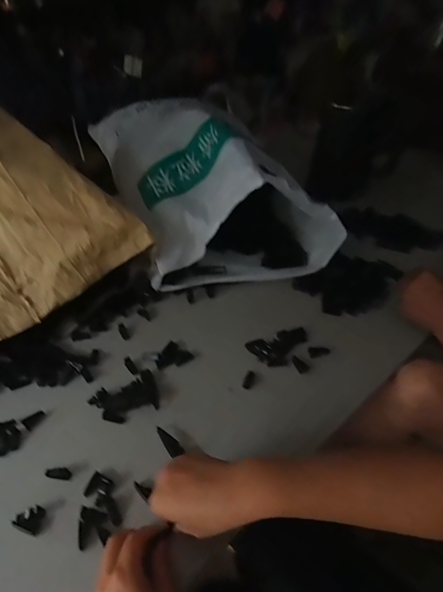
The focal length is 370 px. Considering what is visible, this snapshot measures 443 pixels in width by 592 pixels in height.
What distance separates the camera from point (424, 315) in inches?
23.48

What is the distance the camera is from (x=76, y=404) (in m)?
0.49

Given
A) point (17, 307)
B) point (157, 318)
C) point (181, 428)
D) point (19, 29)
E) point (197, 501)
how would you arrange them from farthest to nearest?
point (19, 29) → point (157, 318) → point (17, 307) → point (181, 428) → point (197, 501)

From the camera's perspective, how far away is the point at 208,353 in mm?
581

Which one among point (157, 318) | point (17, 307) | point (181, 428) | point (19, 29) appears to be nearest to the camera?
point (181, 428)

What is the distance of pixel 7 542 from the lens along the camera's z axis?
356 mm

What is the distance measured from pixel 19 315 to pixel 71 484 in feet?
0.90

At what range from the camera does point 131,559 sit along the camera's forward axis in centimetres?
31.2

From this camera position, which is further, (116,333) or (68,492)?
(116,333)

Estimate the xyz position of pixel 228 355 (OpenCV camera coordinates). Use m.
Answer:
(0.008, 0.095, 0.584)

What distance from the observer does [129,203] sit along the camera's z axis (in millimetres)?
801

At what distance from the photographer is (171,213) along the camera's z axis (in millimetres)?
683

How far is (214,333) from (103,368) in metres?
0.19

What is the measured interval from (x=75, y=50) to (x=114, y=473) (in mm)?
1958

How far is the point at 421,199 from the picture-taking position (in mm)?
1187

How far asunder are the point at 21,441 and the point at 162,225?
0.42m

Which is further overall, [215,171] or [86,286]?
[215,171]

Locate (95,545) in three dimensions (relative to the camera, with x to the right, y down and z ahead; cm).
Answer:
(-13.4, 26.6, 36.1)

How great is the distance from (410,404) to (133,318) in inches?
17.24

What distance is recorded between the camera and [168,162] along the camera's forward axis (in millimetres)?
760

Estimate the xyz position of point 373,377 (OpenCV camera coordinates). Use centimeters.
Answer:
(21.2, 12.0, 55.6)

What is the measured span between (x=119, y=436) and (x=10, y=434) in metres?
0.14

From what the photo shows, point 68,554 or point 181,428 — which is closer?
point 68,554
